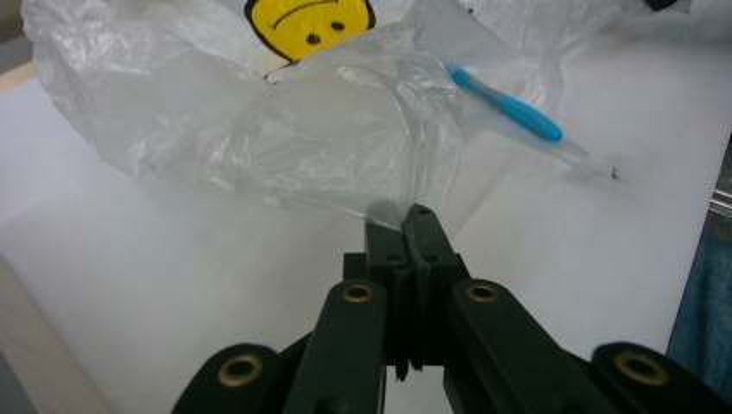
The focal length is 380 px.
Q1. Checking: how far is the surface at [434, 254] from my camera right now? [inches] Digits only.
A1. 3.4

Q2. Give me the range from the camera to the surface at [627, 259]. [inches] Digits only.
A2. 7.3

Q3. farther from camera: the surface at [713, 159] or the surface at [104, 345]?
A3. surface at [713, 159]

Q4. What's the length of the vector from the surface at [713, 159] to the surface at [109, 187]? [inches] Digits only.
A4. 14.8

